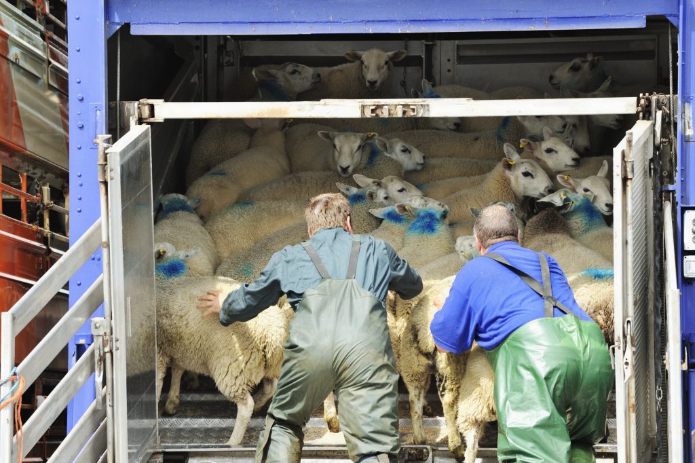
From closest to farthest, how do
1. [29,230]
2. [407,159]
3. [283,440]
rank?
1. [283,440]
2. [29,230]
3. [407,159]

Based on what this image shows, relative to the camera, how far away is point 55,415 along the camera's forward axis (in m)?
10.2

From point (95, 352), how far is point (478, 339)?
213cm

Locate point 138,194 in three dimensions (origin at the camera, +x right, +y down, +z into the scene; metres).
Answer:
(-1.24, -0.22, 11.29)

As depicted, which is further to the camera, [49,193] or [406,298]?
[49,193]

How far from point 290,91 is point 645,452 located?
10063mm

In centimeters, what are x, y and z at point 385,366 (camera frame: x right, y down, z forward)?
(21, 73, 1024)

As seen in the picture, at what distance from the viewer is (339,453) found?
12.1 m

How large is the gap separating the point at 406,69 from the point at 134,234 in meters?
10.8

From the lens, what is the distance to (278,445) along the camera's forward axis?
10359mm

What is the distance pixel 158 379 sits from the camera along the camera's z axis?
12.9 metres

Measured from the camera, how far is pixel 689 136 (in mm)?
11641

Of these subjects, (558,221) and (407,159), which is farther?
(407,159)

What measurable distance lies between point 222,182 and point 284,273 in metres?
7.42

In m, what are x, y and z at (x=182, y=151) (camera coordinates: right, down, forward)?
(-1.75, -0.85, 20.16)

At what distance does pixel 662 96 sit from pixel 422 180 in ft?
22.2

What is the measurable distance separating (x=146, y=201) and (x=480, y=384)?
234 centimetres

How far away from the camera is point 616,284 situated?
9.80 meters

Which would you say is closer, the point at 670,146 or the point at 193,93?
the point at 670,146

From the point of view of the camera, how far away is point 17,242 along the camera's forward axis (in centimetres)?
1437

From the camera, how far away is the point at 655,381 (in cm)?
1173

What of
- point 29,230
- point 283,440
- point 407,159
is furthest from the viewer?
point 407,159

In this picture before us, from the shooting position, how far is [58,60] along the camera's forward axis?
16484mm
